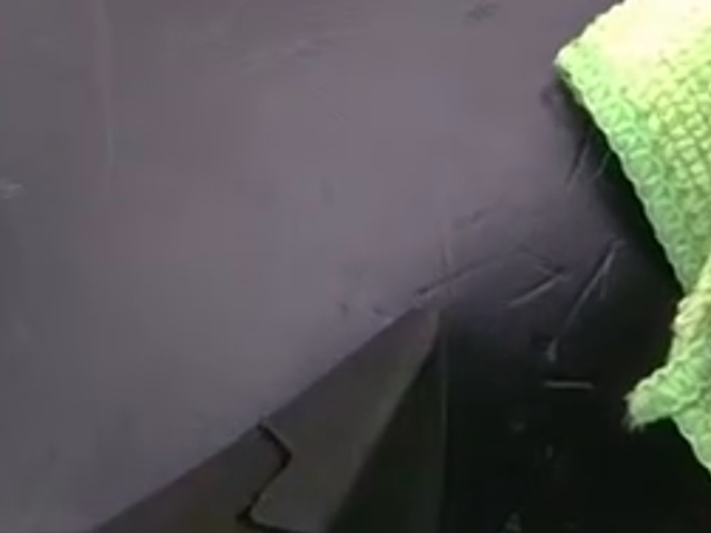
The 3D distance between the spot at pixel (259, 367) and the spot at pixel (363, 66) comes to 1.7 in.
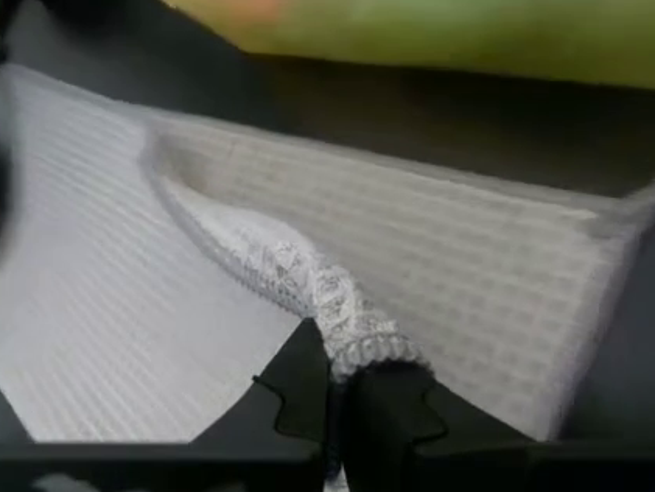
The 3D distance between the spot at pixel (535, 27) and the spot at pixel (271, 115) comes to 5.0 in.
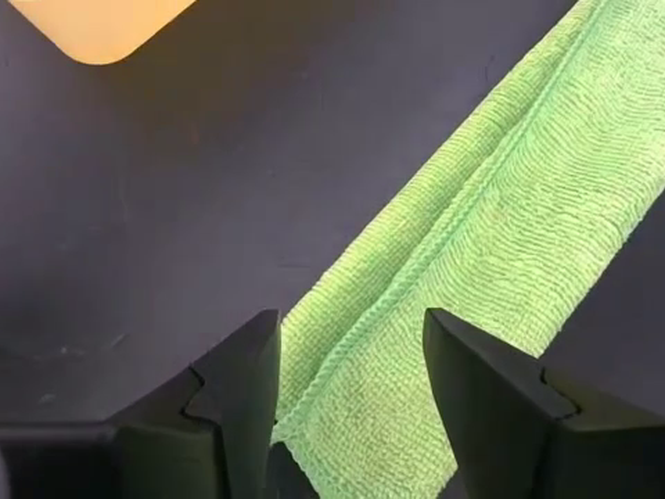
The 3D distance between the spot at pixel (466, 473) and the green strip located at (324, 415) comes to 3.2 in.
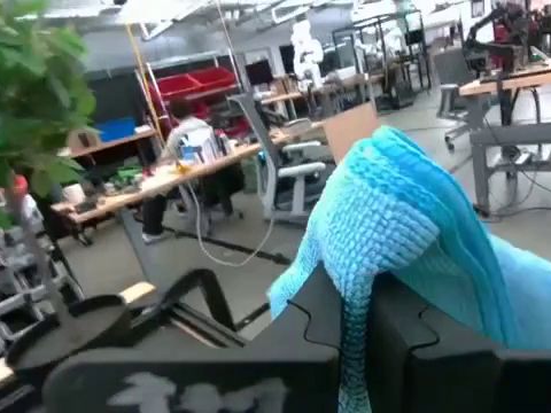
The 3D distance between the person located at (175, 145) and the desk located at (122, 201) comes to 21.5 in.
